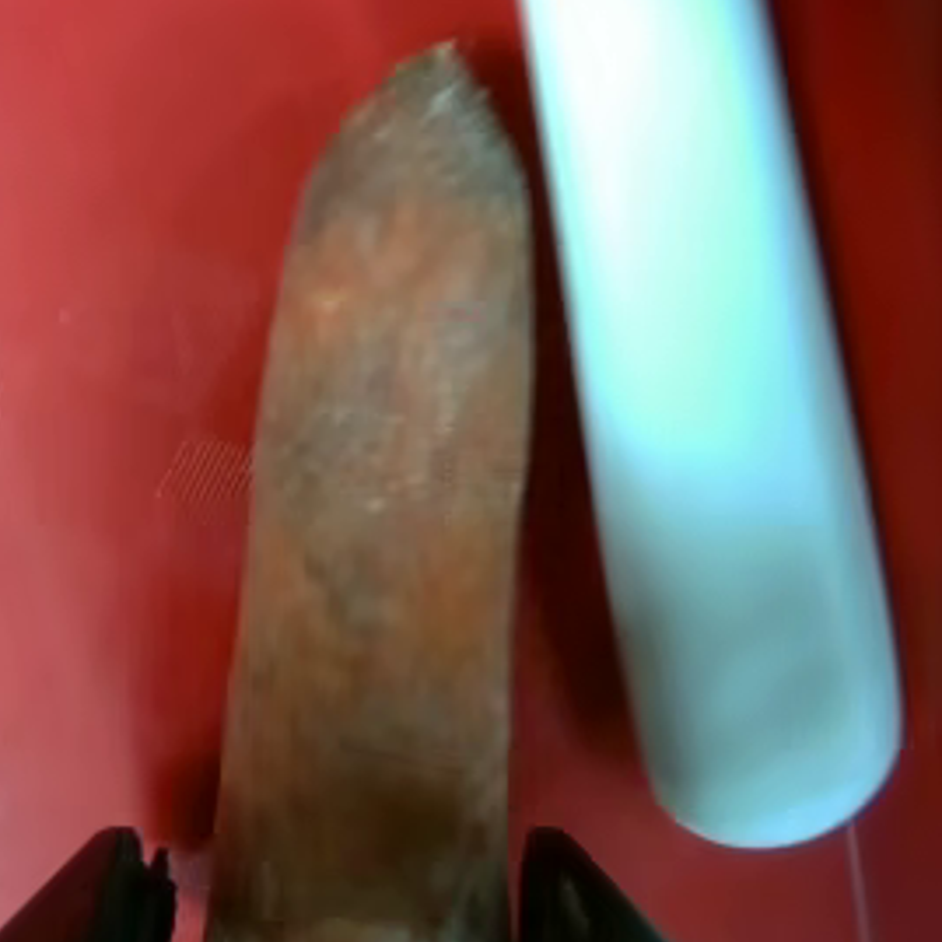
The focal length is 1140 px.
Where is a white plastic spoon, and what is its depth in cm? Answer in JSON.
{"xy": [691, 379], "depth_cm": 7.8}
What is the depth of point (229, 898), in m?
0.08
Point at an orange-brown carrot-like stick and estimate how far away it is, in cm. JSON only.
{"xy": [376, 449], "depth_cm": 7.7}
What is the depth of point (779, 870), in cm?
10.9
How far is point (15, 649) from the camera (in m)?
0.10
